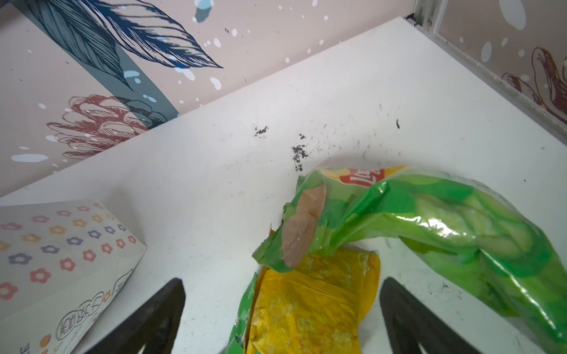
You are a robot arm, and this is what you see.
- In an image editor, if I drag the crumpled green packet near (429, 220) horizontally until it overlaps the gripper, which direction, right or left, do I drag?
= left
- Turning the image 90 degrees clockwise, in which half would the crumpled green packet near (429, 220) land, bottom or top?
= bottom
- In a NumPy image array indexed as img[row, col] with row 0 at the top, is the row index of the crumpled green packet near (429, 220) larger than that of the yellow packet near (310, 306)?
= no
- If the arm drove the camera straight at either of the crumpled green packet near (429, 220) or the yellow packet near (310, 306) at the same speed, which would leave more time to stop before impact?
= the yellow packet
